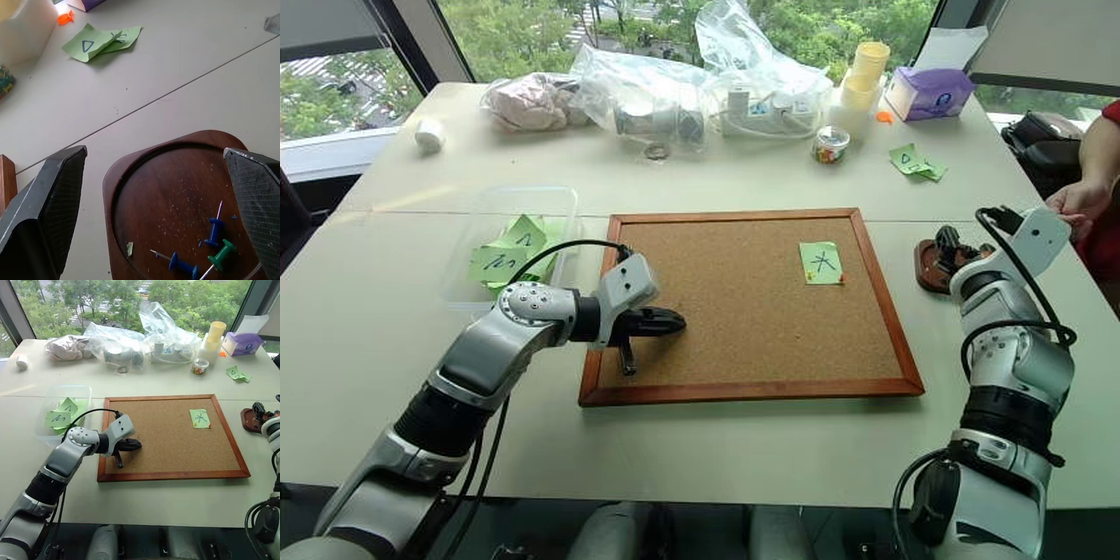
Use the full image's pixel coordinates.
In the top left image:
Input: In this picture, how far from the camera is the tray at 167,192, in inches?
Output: About 6.0 in from the camera.
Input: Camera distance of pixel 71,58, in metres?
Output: Somewhere near 0.326 m.
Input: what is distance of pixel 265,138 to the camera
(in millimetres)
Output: Its depth is about 168 mm.
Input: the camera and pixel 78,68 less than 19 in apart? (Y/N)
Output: Y
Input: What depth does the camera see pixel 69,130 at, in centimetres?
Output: It's roughly 22.7 cm from the lens.
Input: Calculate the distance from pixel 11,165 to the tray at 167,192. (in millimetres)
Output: About 150 mm.
